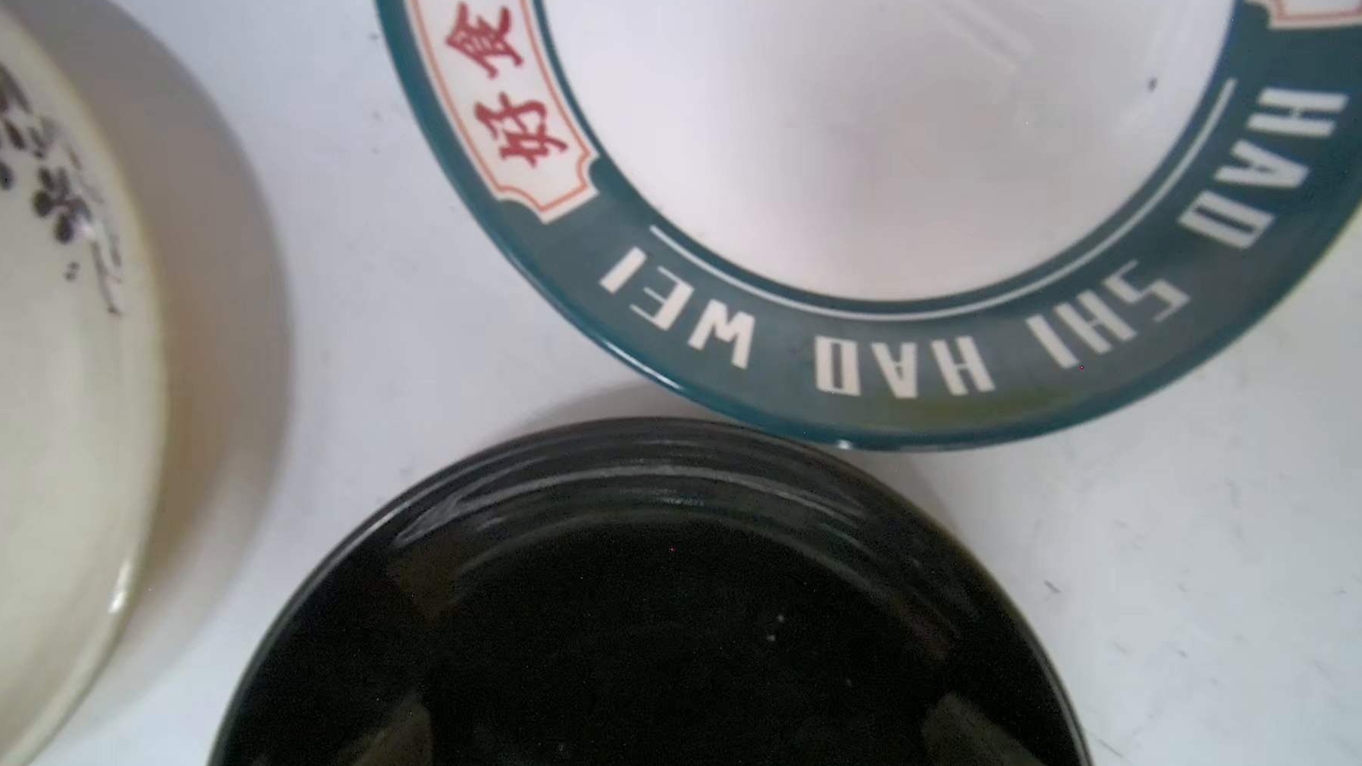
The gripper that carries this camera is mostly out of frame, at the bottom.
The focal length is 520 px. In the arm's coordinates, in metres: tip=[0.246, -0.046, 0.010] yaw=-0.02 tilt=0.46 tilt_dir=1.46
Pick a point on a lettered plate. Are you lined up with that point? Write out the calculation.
Lettered plate: at (912, 215)
Where the gripper would land: (672, 712)
Error right in the picture: about 0.044 m
Error up in the picture: about 0.087 m
Picture right, in the arm's axes = (cos(yaw), sin(yaw)) = (cos(-0.02), sin(-0.02)) = (1.000, -0.020)
Picture up, in the arm's axes = (-sin(yaw), cos(yaw)) = (0.020, 1.000)
Move = error right * picture right + error up * picture up = 0.044 * (1.000, -0.020) + 0.087 * (0.020, 1.000) = (0.046, 0.086) m
Goal = tip + move = (0.246, -0.046) + (0.046, 0.086) = (0.292, 0.040) m
Distance to move = sqrt(0.046^2 + 0.086^2) = 0.098 m
Lined up (within 0.02 m)? 0.098 >= 0.02, so no
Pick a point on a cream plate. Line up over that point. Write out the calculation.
Cream plate: at (67, 269)
Where the gripper would land: (672, 712)
Error right in the picture: about -0.105 m
Error up in the picture: about 0.076 m
Picture right, in the arm's axes = (cos(yaw), sin(yaw)) = (cos(-0.02), sin(-0.02)) = (1.000, -0.020)
Picture up, in the arm's axes = (-sin(yaw), cos(yaw)) = (0.020, 1.000)
Move = error right * picture right + error up * picture up = -0.105 * (1.000, -0.020) + 0.076 * (0.020, 1.000) = (-0.103, 0.078) m
Goal = tip + move = (0.246, -0.046) + (-0.103, 0.078) = (0.143, 0.032) m
Distance to move = sqrt((-0.103)^2 + 0.078^2) = 0.129 m
Lined up already (within 0.02 m)? 0.129 >= 0.02, so no
